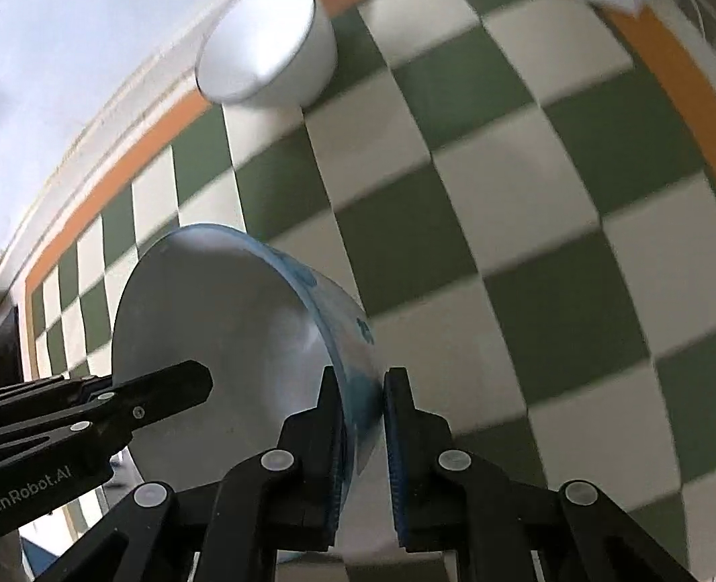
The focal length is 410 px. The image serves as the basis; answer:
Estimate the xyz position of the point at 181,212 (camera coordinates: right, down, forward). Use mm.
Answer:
(-163, -71, 355)

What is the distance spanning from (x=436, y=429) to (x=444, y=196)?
18.2cm

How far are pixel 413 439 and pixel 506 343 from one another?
0.156 m

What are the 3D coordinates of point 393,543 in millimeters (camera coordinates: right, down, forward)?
(23, 169, 241)

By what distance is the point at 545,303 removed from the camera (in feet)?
0.695

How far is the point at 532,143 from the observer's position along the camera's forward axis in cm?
21.8

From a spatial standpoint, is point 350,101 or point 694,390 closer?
point 694,390

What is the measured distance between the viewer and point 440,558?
0.225 m

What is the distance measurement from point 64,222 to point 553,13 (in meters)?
0.640

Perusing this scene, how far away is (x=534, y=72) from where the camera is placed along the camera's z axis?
217 millimetres

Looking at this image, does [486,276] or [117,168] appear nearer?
[486,276]

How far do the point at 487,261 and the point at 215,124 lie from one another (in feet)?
0.888

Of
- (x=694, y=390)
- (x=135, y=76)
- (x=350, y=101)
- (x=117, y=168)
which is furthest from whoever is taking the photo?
(x=117, y=168)

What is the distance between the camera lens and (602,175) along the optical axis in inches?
7.81

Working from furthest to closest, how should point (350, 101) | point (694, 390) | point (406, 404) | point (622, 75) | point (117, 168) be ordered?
point (117, 168) > point (350, 101) > point (622, 75) > point (694, 390) > point (406, 404)

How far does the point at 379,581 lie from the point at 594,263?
0.251 m

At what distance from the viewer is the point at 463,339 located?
0.232 metres

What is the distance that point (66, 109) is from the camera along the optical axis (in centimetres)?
36.2

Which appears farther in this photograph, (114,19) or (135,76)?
(135,76)

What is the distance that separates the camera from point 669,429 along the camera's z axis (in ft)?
0.563

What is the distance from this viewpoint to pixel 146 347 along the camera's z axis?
0.151 m

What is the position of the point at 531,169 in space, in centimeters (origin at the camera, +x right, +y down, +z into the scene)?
(10.0, -6.9, 21.8)

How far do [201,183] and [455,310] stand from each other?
0.811ft
